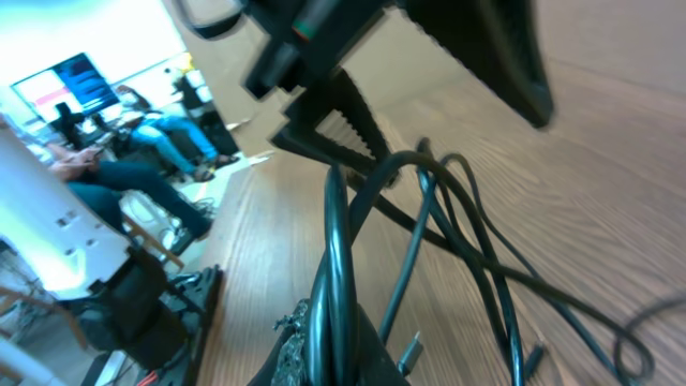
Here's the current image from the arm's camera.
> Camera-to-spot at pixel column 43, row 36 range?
around 311.0 centimetres
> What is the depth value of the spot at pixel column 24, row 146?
around 29.3 centimetres
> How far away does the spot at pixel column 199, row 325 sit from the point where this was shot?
around 44.3 centimetres
